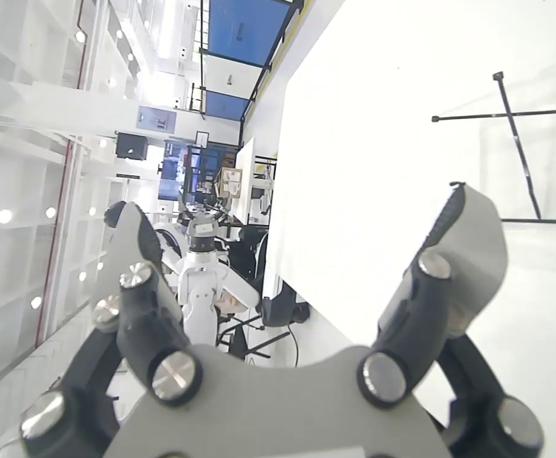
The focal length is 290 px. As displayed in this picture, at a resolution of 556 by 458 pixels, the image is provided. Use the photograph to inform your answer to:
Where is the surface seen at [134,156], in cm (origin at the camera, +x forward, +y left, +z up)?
(574.6, 302.3, 161.0)

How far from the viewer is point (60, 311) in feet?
18.842

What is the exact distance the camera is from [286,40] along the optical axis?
9.949ft

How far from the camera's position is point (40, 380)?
520.7 centimetres

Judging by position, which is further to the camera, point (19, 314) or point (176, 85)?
point (176, 85)

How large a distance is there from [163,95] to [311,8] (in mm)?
4548

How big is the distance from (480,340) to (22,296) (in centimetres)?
661.8

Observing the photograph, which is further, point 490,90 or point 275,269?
point 275,269

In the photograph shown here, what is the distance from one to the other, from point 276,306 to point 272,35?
3.152 meters

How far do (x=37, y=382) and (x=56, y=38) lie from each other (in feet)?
19.201

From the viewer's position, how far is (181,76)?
5.612m

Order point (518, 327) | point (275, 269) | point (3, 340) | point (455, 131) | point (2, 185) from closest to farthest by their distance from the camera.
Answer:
point (518, 327), point (455, 131), point (275, 269), point (2, 185), point (3, 340)

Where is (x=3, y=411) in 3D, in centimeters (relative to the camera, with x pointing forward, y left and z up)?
(462.2, 407.8, -266.1)

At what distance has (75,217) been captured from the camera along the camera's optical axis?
5.615 m

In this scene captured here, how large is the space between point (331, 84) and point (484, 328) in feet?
1.496

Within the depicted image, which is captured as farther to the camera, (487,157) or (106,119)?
(106,119)

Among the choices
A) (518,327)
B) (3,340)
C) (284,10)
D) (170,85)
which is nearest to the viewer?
(518,327)

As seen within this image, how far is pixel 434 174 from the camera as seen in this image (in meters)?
0.263

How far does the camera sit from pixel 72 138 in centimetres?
515.2

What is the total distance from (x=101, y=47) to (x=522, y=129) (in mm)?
6957

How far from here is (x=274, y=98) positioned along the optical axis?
11.116 feet

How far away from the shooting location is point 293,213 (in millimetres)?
664

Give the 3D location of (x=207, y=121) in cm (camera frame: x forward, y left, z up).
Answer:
(564.3, 146.1, 235.6)
